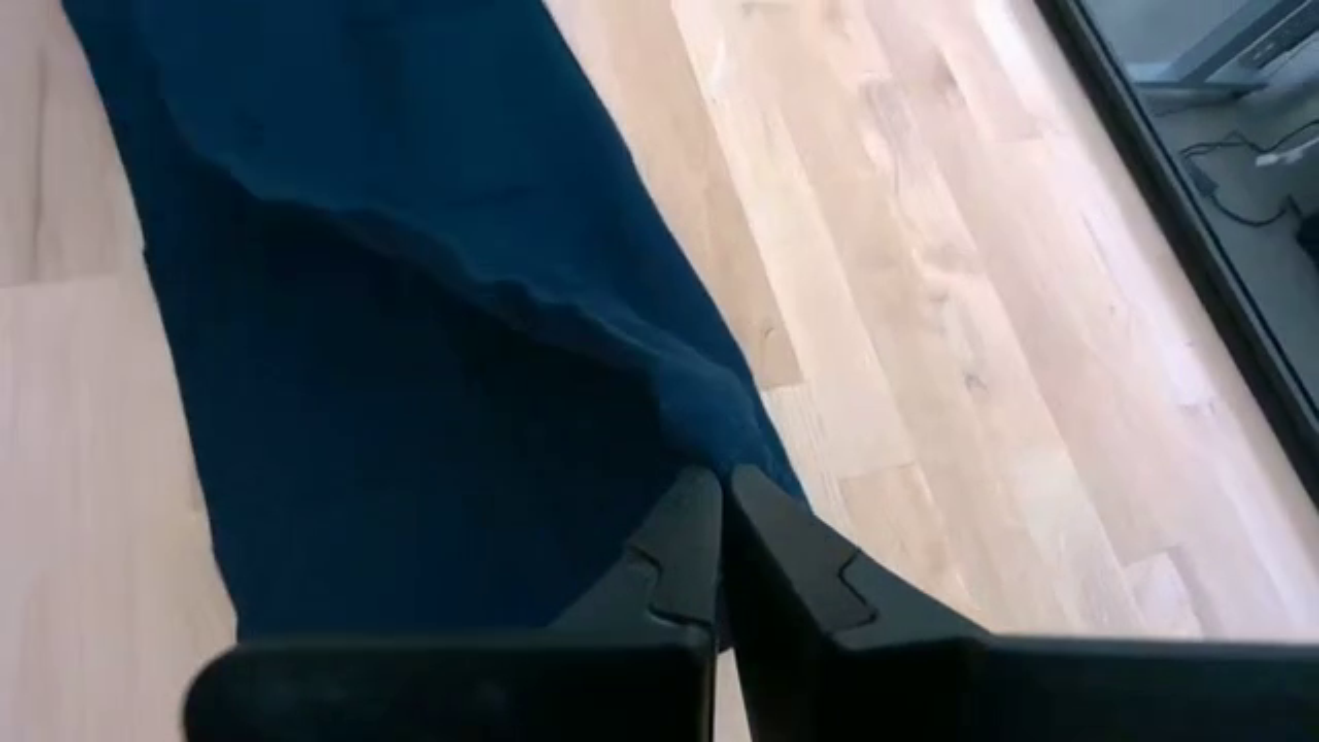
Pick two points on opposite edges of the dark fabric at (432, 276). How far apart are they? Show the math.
Real size ≈ 21.1 cm
Opposite edges: (172, 348), (655, 216)
Apparent size = √((655 − 172)² + (348 − 216)²) = 501 px
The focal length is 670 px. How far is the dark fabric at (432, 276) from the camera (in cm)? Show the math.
Distance from the camera = focal length × real size / apparent size = 670 × 21.1 / 501 = 28.2 cm
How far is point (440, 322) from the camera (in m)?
0.287
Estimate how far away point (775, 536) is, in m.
0.077
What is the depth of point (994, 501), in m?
0.334
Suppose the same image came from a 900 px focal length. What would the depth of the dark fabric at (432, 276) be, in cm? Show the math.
Distance from the camera = focal length × real size / apparent size = 900 × 21.1 / 501 = 37.9 cm
